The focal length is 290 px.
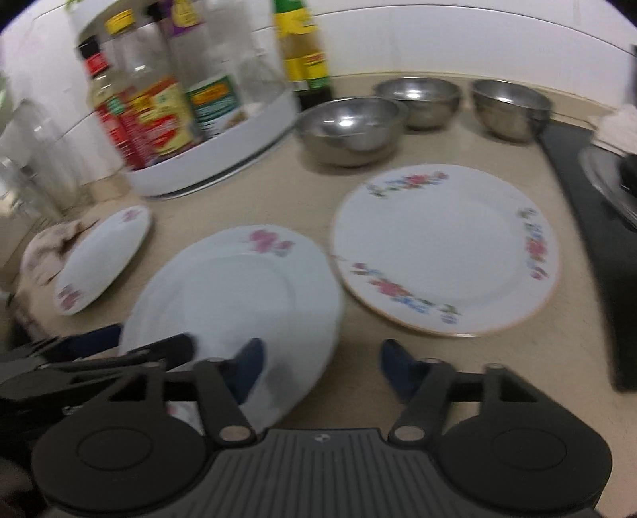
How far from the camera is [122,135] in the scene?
28.5 cm

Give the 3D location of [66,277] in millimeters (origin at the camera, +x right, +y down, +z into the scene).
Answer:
(-349, 1, 295)

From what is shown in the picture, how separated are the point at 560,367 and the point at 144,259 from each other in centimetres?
38.0

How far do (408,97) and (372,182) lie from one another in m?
0.192

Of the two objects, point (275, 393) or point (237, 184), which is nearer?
point (275, 393)

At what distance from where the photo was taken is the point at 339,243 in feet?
0.690

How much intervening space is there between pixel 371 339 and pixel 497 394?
0.109 metres

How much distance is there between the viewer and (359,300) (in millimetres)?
192

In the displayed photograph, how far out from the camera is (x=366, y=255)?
0.203 m

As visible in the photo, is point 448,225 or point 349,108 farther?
point 349,108

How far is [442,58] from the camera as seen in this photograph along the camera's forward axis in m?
0.358

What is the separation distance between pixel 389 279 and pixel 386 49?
429 millimetres

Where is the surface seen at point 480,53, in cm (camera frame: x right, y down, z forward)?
(25.7, -35.9, 32.3)

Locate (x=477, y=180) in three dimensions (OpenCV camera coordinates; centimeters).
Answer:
(13.9, -8.5, 22.8)

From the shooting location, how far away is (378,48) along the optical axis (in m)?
0.381

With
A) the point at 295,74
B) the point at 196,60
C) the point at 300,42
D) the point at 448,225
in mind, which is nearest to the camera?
the point at 448,225

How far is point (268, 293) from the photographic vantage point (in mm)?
203

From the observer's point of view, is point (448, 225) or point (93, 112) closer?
point (448, 225)

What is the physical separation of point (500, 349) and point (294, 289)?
136 mm

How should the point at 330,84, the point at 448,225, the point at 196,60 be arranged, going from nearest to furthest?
the point at 448,225 < the point at 196,60 < the point at 330,84

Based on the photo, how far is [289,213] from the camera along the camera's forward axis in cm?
27.1

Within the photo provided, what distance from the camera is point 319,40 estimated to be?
0.355 metres

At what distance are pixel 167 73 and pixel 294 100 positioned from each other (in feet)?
0.663
